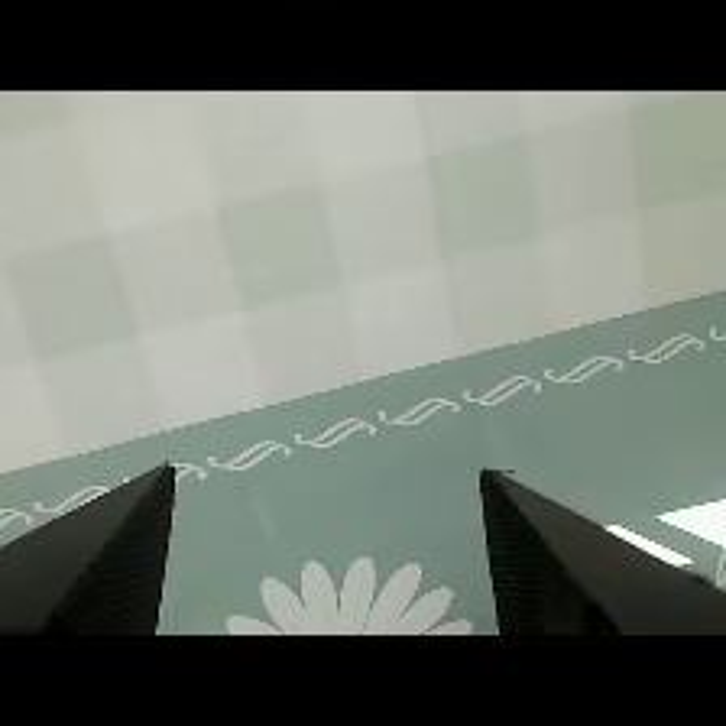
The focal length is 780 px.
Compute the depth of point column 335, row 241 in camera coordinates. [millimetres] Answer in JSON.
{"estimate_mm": 290}
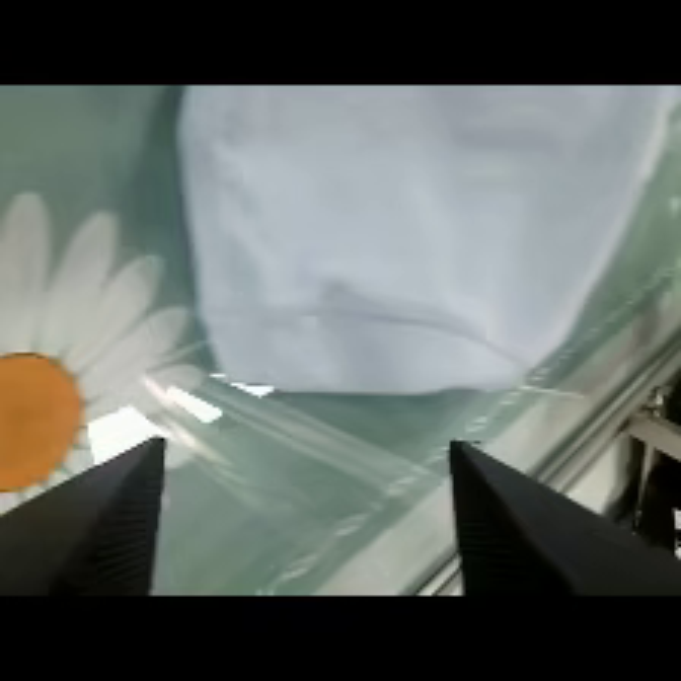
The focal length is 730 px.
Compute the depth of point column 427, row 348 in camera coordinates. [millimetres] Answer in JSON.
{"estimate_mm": 311}
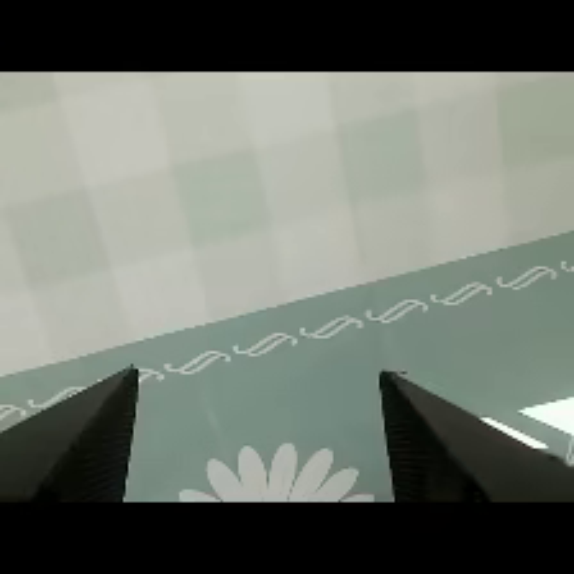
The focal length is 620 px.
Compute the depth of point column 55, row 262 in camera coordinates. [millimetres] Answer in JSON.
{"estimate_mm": 289}
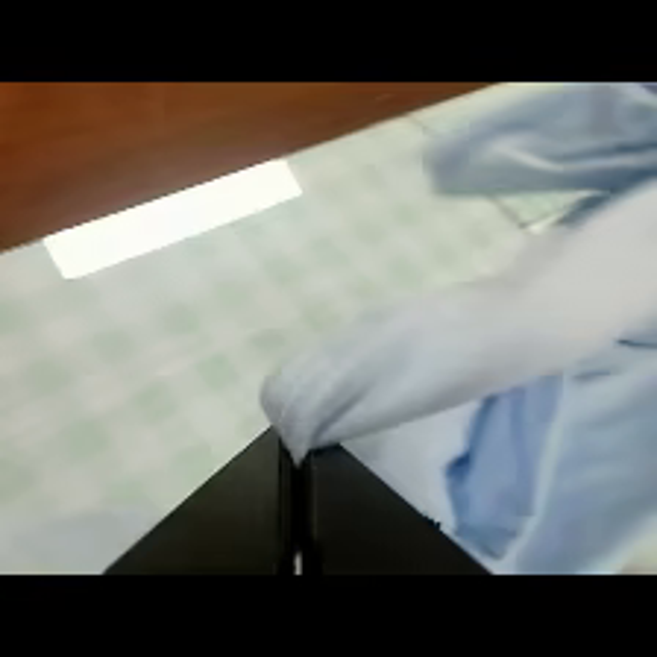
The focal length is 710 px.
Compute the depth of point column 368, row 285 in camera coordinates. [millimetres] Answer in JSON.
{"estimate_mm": 878}
